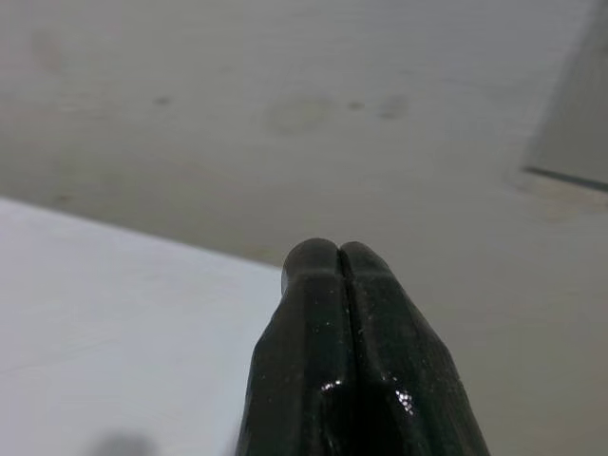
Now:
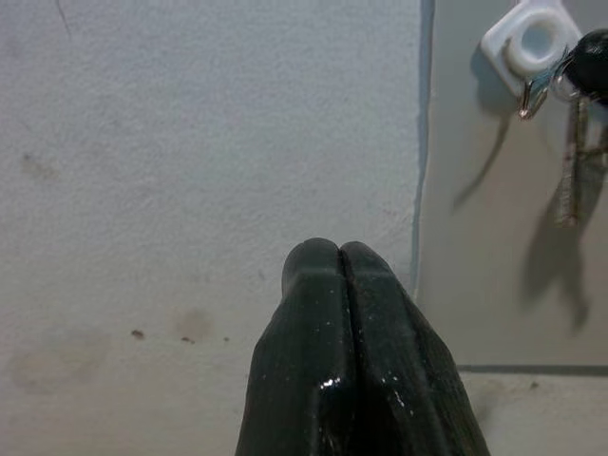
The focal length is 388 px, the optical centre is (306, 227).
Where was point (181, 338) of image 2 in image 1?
[385, 112]
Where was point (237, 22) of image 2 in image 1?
out of view
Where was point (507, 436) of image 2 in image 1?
[577, 234]
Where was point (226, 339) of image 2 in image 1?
[413, 119]
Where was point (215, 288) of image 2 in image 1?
[419, 80]
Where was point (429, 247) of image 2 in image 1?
[575, 77]
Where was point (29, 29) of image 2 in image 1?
out of view
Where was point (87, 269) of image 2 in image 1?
[343, 50]
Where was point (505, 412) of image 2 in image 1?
[582, 216]
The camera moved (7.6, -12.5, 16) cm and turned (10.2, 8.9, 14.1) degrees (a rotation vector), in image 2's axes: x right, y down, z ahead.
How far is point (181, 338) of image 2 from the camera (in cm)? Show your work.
Same point in image 1: (385, 112)
Lens distortion: small
Corrected for the turn = (385, 112) rotated by (-10.2, -8.9, -14.1) degrees = (302, 177)
Disparity in y = 177 - 338 = -161 px
Pixels from centre = 177 - 227 = -50 px
Depth = (focal length * move down - pixels from centre * move ahead) / disparity = (388 * (-12.5) - (-50) * 16) / (-161) = (-4850 - (-800)) / (-161) = -4050 / (-161) = 25.2 cm
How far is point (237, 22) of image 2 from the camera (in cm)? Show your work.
Same point in image 1: out of view, so can't triangulate
Depth ~ 19.9 cm
